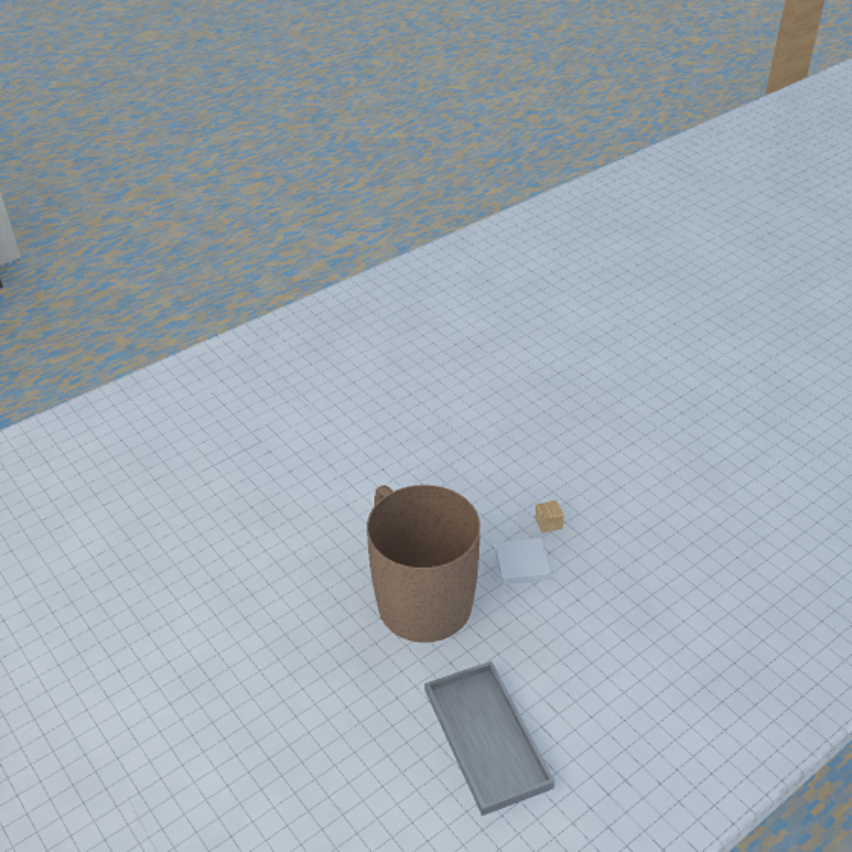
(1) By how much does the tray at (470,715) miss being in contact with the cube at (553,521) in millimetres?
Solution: 168
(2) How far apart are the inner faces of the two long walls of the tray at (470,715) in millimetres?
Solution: 56
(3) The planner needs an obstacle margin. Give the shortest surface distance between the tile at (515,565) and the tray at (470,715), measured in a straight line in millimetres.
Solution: 96
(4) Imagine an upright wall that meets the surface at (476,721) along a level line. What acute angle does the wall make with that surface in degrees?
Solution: 90
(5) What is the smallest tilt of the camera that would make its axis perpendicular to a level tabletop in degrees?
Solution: 48
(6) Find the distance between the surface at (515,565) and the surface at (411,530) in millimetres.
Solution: 108
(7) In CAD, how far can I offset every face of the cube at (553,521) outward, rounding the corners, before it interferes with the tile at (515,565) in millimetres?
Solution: 12
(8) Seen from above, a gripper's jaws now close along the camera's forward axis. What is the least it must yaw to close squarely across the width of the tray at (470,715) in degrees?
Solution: 69
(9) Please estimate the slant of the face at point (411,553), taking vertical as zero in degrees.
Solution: 5
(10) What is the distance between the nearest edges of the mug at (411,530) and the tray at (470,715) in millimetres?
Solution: 43
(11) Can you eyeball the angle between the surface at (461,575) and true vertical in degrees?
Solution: 1
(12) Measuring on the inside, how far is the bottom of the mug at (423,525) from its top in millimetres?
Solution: 99
